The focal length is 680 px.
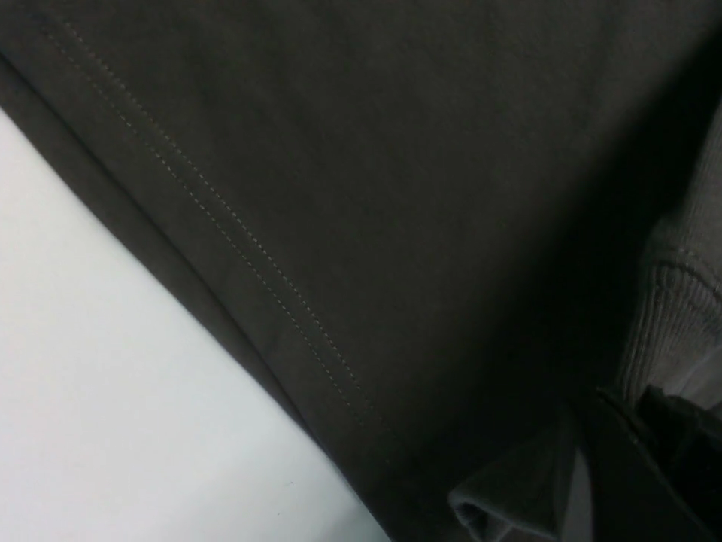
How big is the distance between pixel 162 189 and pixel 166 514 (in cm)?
10.8

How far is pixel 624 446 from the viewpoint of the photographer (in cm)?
9.7

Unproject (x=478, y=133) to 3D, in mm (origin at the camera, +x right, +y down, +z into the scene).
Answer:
(39, -45, 225)

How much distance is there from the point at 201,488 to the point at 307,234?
0.301ft

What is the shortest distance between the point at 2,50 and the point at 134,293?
0.084 metres

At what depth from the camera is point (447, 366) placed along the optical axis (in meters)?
0.230

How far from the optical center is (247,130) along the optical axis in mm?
219

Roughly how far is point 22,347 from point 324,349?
0.097 metres

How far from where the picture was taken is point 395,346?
0.228 metres

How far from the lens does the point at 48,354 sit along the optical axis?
22.1 cm

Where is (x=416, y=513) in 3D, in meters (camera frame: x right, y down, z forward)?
(0.019, 0.083, 0.231)

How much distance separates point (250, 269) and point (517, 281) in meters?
0.090

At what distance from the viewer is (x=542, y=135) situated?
227mm

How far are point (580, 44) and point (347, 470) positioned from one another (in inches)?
6.37

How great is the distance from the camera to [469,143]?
22.5 centimetres

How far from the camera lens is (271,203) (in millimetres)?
221

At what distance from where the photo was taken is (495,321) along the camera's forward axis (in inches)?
9.04

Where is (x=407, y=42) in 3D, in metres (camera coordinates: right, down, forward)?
(0.015, -0.074, 0.221)
